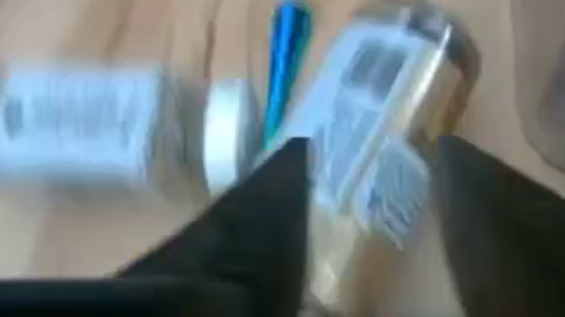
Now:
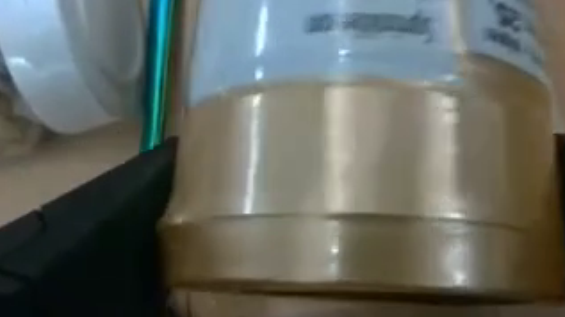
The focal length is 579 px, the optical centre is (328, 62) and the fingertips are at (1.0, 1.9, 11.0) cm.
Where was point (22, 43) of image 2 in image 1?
[216, 160]
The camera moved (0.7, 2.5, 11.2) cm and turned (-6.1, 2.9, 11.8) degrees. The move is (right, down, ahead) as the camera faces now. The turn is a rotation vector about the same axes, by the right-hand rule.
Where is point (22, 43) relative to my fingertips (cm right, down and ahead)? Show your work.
Same point in image 1: (216, 160)
Lens distortion: small
Without the rotation = (216, 160) rotated by (6.1, -2.9, -11.8) degrees = (203, 122)
Disparity in x = 203 - 22 = 181 px
Pixels from centre = 203 - 328 = -125 px
Depth = (focal length * move right - pixels from centre * move ahead) / disparity = (579 * 0.7 - (-125) * 11.2) / 181 = (405.3 - (-1400)) / 181 = 1805.3 / 181 = 10.0 cm
Right of the camera = (x - centre x) * depth / focal length = (22 - 328) * 10.0 / 579 = -5.3 cm
Down from the camera = (y - centre y) * depth / focal length = (43 - 62) * 10.0 / 579 = -0.3 cm
From the fingertips = (right, down, depth) - fingertips = (-5.3, -0.3, 10.0) - (1.0, 1.9, 11.0) = (-6.3, -2.2, -1.0) cm
Between the fingers? no
